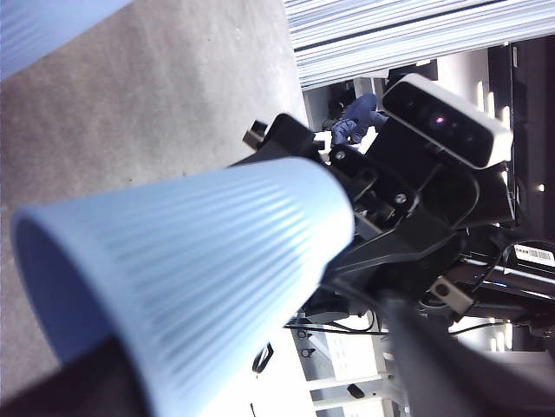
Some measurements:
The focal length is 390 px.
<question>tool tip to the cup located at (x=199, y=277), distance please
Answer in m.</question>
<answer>Roughly 0.035 metres</answer>
